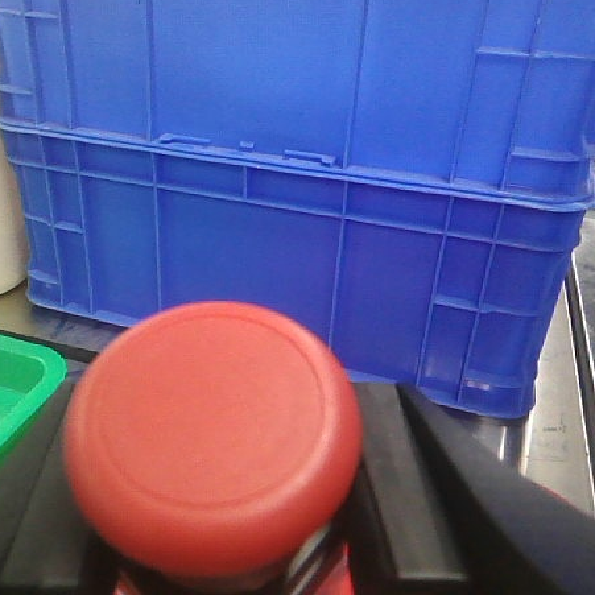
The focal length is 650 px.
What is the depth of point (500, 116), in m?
0.372
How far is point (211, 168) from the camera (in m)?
0.450
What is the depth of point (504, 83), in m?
0.364
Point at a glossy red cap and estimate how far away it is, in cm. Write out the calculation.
Pixel: (214, 426)
Endpoints: (110, 541), (315, 337)
Span in the image = √((315 - 110)² + (541 - 337)²) = 289 px
Actual span ≈ 3.9 cm
Distance = focal length · actual span / span in the image = 650 · 3.9 / 289 = 8.8 cm
